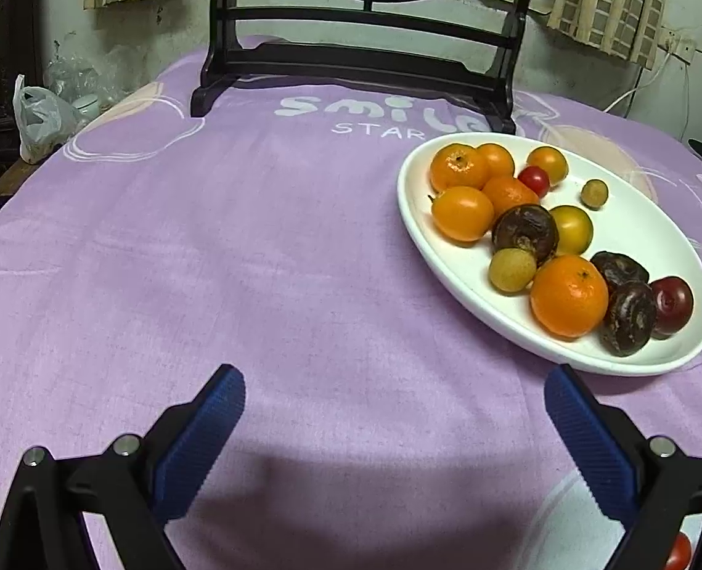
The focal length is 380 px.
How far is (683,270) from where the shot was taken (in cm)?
21.6

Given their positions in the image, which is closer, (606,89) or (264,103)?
(264,103)

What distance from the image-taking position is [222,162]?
11.11 inches

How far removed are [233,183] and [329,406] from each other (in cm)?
18.2

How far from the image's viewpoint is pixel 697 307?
0.18 meters

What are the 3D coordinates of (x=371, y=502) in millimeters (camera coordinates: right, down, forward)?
(6, 89, 136)

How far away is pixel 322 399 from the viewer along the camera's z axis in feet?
0.54

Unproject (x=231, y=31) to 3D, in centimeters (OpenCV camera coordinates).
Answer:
(-15.5, -30.2, 36.9)

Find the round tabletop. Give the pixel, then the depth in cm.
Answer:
(209,269), 20.9 cm

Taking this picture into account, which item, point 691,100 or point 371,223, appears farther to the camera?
point 691,100

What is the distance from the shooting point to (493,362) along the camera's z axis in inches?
7.30

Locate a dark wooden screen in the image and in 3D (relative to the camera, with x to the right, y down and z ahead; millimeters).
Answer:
(357, 53), at (1, -263, 377)

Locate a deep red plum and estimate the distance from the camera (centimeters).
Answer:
(674,303), 16.7 centimeters

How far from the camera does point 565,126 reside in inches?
15.76

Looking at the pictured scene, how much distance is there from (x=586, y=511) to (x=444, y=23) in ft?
1.46

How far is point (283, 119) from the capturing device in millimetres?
342

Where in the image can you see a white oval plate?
(640, 232)

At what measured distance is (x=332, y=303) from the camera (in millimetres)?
204

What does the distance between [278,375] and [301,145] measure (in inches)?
8.29

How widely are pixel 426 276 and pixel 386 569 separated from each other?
16.1 cm

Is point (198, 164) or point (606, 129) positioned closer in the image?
point (198, 164)
